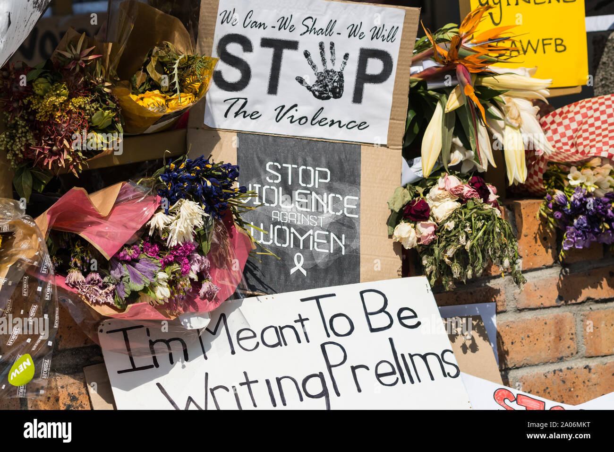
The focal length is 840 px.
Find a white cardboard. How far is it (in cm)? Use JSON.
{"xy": [293, 353], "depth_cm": 120.7}
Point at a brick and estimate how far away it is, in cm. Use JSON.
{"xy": [536, 340], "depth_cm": 137.7}
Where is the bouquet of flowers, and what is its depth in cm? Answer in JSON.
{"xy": [157, 241], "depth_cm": 111.4}
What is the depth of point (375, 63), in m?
1.24
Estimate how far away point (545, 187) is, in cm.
137.2
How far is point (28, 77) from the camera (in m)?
1.04
